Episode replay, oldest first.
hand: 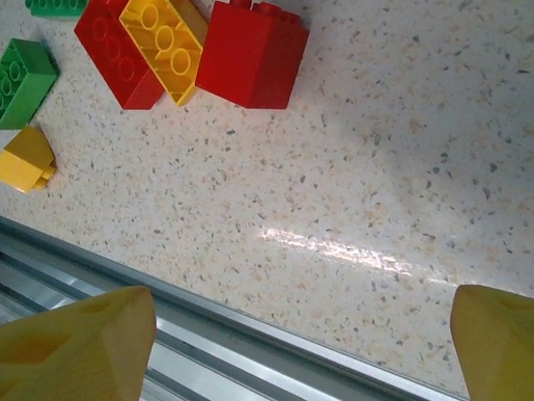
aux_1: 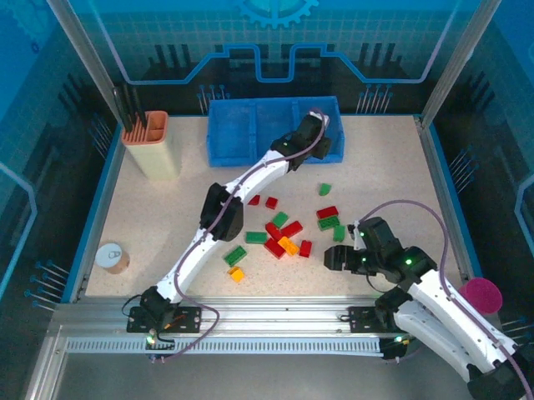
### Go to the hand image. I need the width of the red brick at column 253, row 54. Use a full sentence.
The red brick at column 253, row 54 is roughly 4.3 cm across.

